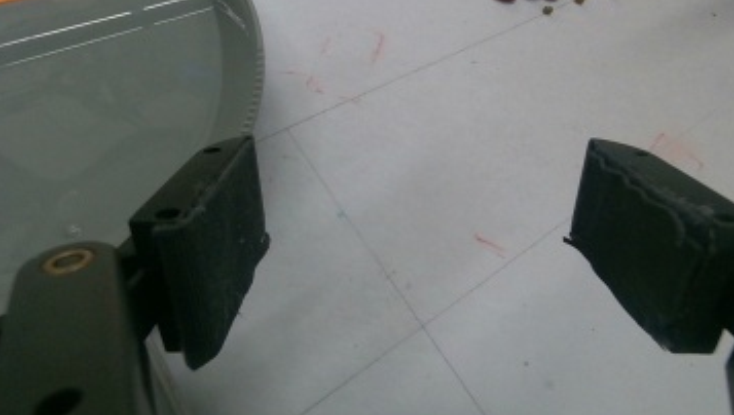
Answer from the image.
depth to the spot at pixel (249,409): 0.134 meters
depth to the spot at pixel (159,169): 0.163 meters
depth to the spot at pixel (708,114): 0.212 meters
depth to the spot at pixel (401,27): 0.209 meters
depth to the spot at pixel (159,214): 0.077 meters
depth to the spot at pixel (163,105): 0.174 meters
